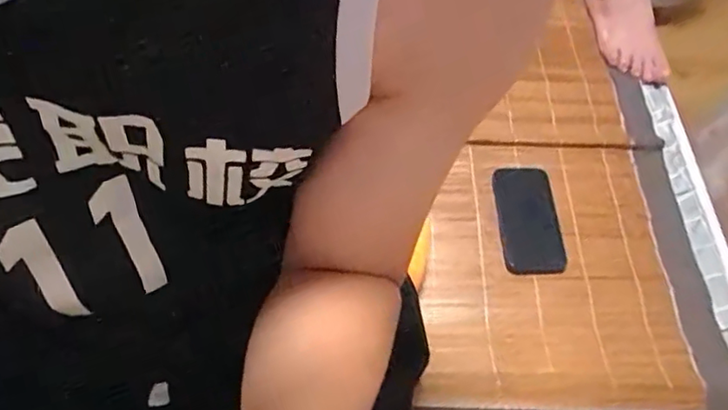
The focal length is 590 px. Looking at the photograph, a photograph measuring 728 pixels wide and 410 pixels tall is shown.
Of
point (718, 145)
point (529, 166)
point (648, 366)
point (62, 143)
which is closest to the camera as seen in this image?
point (62, 143)

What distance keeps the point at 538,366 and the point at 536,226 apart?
0.604ft

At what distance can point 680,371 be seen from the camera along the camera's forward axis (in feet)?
2.11

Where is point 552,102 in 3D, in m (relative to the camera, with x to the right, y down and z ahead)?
(0.279, -0.152, 0.872)

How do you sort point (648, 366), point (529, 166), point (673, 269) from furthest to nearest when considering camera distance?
point (529, 166) → point (673, 269) → point (648, 366)

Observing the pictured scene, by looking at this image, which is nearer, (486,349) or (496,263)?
(486,349)

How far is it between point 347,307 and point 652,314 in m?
0.48

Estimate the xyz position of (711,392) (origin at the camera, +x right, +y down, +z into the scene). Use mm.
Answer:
(367, 198, 625)

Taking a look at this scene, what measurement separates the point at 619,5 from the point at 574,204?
37.9 cm

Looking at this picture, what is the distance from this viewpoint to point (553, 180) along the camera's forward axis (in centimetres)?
79.5

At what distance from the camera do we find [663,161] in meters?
0.82

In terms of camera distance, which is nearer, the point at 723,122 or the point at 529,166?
the point at 529,166

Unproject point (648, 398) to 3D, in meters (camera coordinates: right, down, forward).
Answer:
(0.299, 0.203, 0.621)

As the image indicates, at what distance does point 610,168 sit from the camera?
809mm

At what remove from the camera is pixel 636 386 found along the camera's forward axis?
0.63 meters

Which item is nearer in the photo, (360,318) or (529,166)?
(360,318)

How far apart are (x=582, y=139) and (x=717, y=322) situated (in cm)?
29.6

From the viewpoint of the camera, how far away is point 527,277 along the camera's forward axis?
0.72 metres

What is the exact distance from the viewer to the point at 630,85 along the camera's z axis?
0.90 m

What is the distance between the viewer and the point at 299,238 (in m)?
0.39

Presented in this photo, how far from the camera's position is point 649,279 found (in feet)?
2.34

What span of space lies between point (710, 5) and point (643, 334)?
117.8 centimetres

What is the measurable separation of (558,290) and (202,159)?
20.81 inches
